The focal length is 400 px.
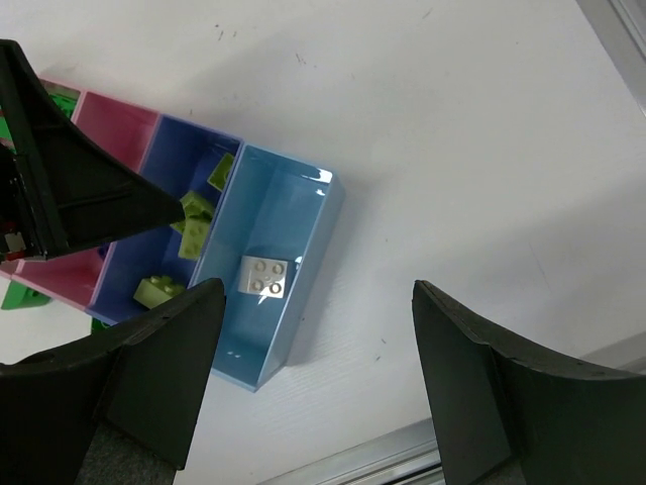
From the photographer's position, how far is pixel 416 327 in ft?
0.474

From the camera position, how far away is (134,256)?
1.081 ft

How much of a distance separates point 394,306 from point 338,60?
8.99 inches

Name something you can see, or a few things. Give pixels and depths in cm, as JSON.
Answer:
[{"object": "white brick", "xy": [263, 277], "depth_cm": 33.4}, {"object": "light blue bin", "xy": [293, 217], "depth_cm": 35.2}]

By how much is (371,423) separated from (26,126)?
30.9 cm

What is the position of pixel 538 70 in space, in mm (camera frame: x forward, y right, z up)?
(333, 175, 144)

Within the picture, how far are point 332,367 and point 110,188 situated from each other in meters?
0.222

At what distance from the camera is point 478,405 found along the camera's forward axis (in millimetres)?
82

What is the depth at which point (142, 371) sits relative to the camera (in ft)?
0.291

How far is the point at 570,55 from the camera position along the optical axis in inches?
12.99

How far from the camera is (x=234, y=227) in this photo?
32.2cm

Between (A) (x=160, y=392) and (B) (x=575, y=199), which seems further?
(B) (x=575, y=199)

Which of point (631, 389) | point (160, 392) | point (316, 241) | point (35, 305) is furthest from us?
point (35, 305)

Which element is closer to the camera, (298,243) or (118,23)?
(298,243)

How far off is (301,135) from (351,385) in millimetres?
225

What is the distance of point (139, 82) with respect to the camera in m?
0.396

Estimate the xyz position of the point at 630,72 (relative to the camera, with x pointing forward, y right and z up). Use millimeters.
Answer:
(323, 246, 138)

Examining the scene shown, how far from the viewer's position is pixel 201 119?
0.380m
